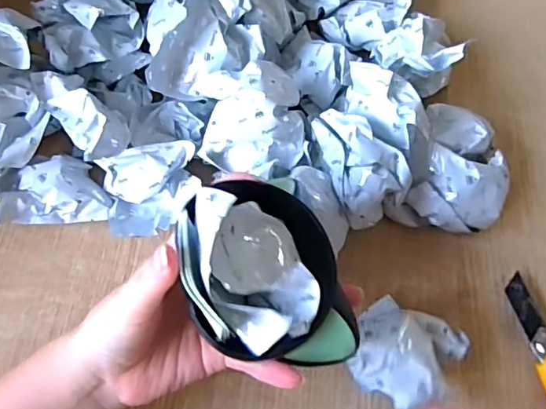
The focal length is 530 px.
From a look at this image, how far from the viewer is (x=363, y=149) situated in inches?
14.55

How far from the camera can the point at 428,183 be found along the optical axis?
0.407 metres

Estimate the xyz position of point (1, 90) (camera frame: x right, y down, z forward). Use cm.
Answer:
(-19.6, -8.1, 34.9)

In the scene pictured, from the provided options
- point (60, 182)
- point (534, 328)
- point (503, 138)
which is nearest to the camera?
point (60, 182)

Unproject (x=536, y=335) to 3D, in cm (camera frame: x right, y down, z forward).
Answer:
(17.8, 8.5, 41.9)

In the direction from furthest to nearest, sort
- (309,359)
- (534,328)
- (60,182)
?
(534,328) > (60,182) > (309,359)

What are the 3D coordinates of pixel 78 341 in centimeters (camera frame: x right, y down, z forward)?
(-10.9, 7.4, 29.6)

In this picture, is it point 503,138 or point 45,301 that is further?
point 503,138

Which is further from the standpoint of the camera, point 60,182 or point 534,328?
point 534,328

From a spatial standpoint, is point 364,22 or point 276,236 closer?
point 276,236

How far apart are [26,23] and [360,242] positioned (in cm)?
30.6

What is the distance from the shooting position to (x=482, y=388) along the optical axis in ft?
1.366

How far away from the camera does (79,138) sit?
1.165 ft

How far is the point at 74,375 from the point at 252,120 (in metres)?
0.192

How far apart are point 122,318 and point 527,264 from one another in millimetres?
317

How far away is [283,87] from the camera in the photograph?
0.378m

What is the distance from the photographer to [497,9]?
20.66 inches

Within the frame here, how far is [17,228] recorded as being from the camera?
0.400 m

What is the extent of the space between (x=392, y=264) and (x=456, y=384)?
0.088 m

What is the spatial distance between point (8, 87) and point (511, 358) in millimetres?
406

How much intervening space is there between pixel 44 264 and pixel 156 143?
0.129 metres

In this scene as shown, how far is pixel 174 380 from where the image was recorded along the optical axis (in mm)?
311

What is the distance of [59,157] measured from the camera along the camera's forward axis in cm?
38.5
